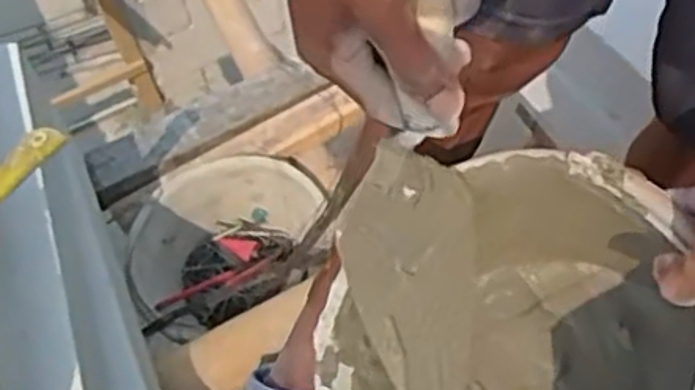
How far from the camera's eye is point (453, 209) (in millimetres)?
505

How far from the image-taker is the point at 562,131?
99.7 centimetres

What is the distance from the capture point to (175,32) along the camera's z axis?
9.152 feet

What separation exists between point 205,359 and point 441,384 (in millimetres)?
489

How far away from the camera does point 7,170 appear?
0.73m

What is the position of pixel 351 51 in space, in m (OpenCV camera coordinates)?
(0.002, -0.066, 0.418)

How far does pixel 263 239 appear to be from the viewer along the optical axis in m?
1.26

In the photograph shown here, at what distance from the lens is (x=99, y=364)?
2.603 ft

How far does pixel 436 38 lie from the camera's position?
423 millimetres

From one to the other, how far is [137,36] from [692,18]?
7.823 ft

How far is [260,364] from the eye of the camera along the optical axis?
3.076ft

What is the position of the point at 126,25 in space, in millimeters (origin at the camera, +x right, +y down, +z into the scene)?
(-656, -503, 2726)

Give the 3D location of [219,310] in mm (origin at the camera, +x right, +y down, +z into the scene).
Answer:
(-156, 142, 1110)

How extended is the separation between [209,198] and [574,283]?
677mm

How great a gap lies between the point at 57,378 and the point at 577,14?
1.581 ft

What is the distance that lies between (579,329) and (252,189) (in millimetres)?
698

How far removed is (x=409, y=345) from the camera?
1.626 ft
